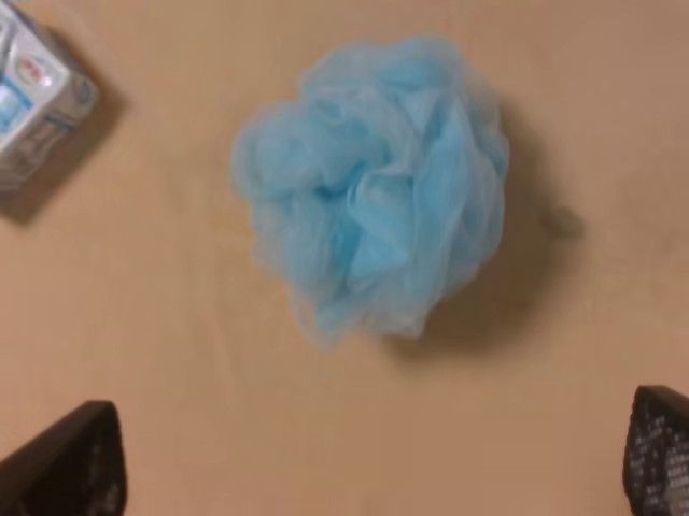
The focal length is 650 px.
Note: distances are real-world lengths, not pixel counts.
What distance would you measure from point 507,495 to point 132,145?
312mm

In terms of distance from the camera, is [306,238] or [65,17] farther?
[65,17]

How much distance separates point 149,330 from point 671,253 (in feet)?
1.038

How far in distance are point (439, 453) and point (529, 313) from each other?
0.325 feet

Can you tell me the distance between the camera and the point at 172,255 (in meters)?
0.413

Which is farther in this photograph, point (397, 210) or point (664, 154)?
point (664, 154)

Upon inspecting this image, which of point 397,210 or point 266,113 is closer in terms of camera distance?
point 397,210

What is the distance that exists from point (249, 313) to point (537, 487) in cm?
20.0

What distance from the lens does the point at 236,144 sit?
410 mm

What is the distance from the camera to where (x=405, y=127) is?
283mm

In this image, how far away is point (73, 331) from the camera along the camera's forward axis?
1.374 ft

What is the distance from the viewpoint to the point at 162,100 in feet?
1.359

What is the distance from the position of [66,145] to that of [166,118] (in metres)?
0.067

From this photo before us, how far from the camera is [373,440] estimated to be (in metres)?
0.398

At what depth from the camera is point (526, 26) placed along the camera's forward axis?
1.287ft

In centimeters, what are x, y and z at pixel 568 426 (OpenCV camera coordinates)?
(13.0, 9.8, 38.6)

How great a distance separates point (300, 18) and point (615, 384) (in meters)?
0.288

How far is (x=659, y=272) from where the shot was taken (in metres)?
0.382

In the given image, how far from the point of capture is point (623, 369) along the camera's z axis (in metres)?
0.383

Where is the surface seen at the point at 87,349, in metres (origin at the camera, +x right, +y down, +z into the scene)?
(-0.164, 0.058, 0.418)

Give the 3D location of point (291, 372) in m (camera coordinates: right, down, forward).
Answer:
(-0.034, 0.070, 0.404)
